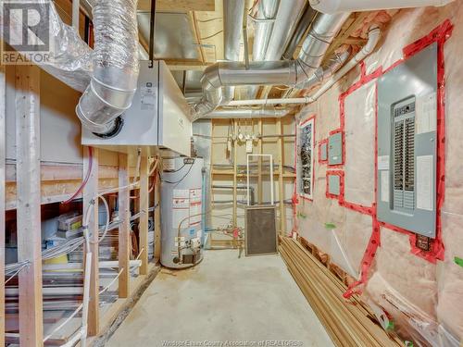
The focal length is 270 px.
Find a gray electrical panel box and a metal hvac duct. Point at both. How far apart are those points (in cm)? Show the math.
Gray electrical panel box: at (408, 143), depth ≈ 162.5 cm
Metal hvac duct: at (269, 68), depth ≈ 216.4 cm
Offset in the image plane ≈ 100.7 cm
Depth offset = 216.4 - 162.5 = 53.9 cm
Total distance = √(offset in the image plane² + depth offset²) = √(100.7² + 53.9²) = 114.2 cm
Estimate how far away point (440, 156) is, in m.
1.428
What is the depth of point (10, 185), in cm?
129.1
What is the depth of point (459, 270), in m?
1.319
